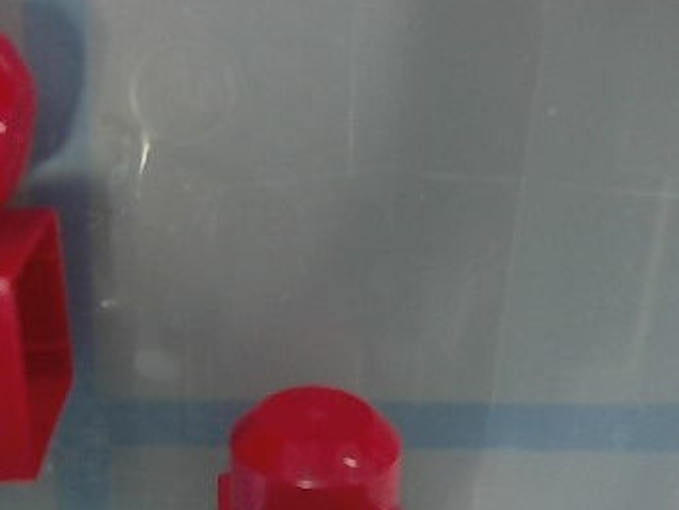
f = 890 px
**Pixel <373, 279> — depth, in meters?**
About 0.159 m

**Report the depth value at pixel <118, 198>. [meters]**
About 0.148 m

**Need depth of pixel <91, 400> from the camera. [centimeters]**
About 15.9 cm

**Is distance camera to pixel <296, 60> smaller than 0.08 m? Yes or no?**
No

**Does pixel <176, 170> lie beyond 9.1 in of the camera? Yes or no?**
No

